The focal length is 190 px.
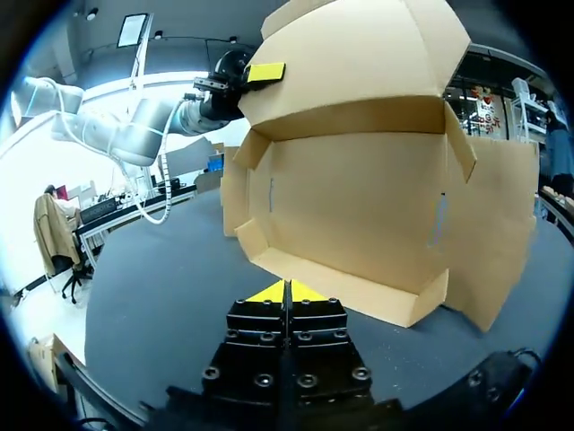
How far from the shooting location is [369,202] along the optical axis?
155 millimetres

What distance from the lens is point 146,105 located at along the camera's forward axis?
0.862 ft

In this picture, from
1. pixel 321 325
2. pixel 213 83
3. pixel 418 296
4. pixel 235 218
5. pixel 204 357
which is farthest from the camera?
pixel 235 218

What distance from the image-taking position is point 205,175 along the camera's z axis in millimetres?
1577

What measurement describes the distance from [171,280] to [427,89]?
303mm

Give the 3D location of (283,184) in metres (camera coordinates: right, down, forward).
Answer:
(-0.006, -0.037, 0.220)

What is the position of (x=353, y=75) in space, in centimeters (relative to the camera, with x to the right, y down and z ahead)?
(4.8, -10.3, 10.5)

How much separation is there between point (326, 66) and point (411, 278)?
0.638 feet

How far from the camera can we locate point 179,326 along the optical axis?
0.126 m

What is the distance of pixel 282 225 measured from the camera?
23.2 centimetres

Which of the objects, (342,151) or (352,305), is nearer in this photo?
(352,305)

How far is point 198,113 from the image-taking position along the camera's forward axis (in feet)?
0.876

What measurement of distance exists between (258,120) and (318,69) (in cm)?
8.7

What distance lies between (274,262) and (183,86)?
12.131ft

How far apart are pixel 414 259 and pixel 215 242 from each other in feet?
0.889

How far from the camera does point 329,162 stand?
0.575ft

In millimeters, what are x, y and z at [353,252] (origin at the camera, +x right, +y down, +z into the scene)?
(62, 36, 173)

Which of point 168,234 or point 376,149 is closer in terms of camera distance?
point 376,149

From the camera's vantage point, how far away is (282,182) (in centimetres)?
22.3

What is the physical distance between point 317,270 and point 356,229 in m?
0.063

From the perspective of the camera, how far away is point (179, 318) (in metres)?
0.135

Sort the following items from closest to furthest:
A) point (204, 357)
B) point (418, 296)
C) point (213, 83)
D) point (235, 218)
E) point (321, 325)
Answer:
point (321, 325) → point (204, 357) → point (418, 296) → point (213, 83) → point (235, 218)

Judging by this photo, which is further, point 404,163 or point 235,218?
point 235,218
